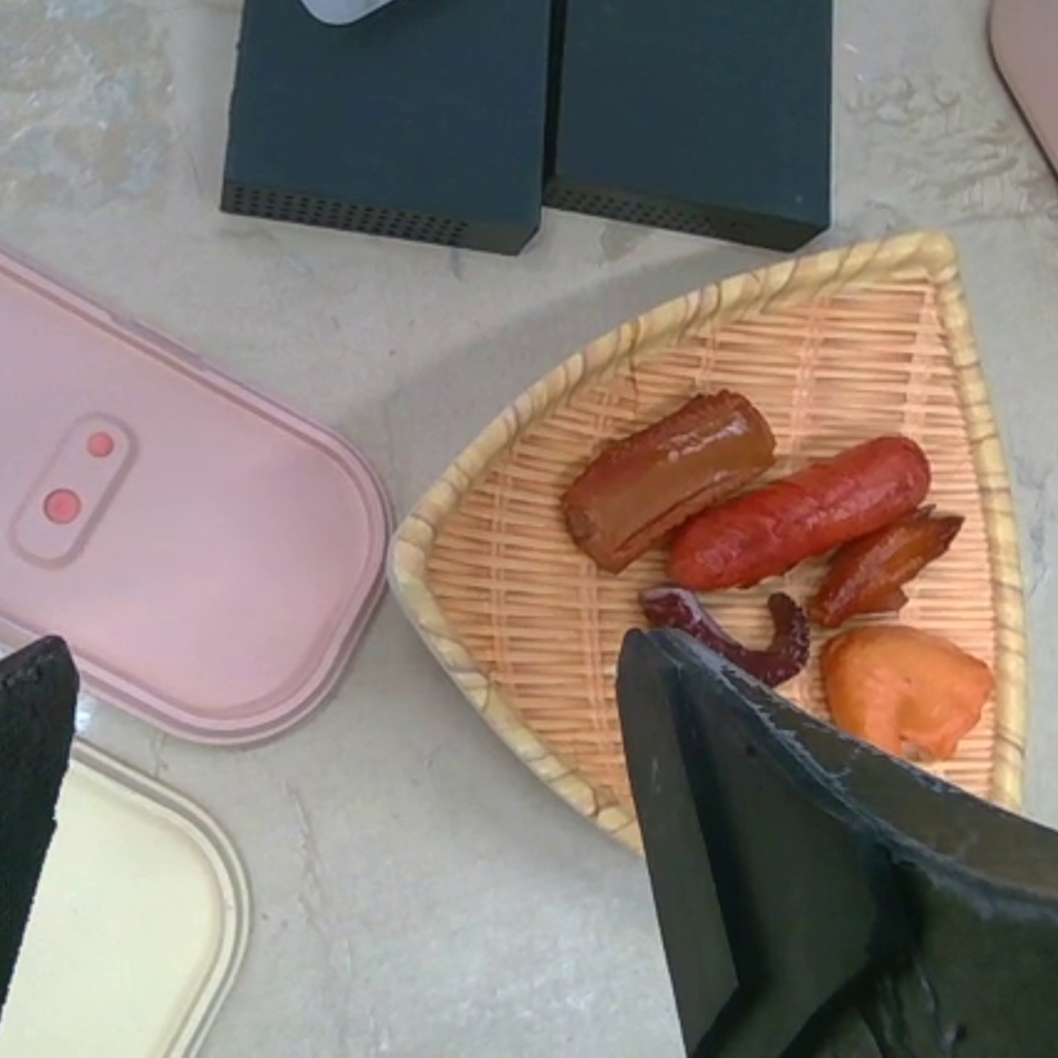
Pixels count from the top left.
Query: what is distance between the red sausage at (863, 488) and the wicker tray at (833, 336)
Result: 5.4 centimetres
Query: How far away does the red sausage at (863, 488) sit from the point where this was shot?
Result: 33.8 centimetres
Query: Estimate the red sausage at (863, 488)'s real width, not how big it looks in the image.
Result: 2.6 centimetres
